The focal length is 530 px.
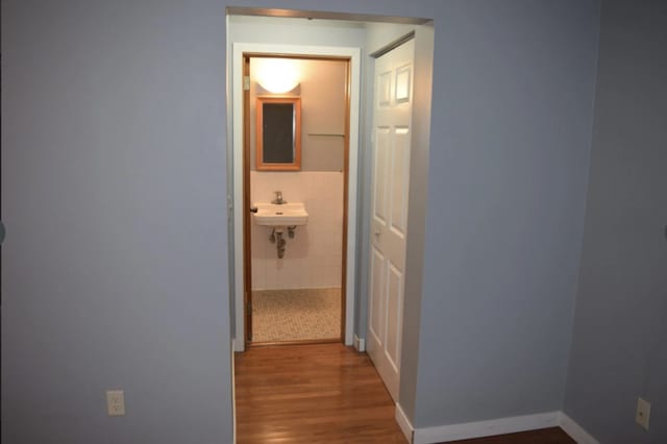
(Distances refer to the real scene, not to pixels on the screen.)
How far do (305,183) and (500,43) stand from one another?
276cm

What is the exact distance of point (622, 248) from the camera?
239 centimetres

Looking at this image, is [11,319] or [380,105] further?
[380,105]

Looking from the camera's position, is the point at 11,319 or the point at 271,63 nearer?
the point at 11,319

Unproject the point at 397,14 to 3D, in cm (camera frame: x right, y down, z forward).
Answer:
(28, -92, 233)

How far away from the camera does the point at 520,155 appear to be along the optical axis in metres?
2.54

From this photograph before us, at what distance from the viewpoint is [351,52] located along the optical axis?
3.49m

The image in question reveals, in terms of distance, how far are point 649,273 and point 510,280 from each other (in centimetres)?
61

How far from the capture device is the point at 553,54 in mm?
2500

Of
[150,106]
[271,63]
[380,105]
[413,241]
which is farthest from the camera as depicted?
[271,63]

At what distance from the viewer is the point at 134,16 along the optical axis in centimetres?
212

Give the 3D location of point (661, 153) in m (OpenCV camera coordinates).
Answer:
(1.34, -0.28, 2.17)

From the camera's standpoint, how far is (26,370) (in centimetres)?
228

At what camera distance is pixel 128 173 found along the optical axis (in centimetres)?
221

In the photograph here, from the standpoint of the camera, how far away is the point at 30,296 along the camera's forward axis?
2.23 metres

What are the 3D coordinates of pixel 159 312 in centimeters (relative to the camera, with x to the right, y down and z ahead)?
(-77, 40, 233)

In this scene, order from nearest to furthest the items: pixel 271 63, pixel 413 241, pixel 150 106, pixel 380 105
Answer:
pixel 150 106 → pixel 413 241 → pixel 380 105 → pixel 271 63

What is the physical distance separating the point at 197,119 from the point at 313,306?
2.78 metres

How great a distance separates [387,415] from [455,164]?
1.48 metres

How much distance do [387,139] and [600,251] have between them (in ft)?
4.35

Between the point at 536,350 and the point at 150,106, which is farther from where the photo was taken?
the point at 536,350

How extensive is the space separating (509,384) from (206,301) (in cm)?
160

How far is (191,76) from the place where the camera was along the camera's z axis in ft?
7.20
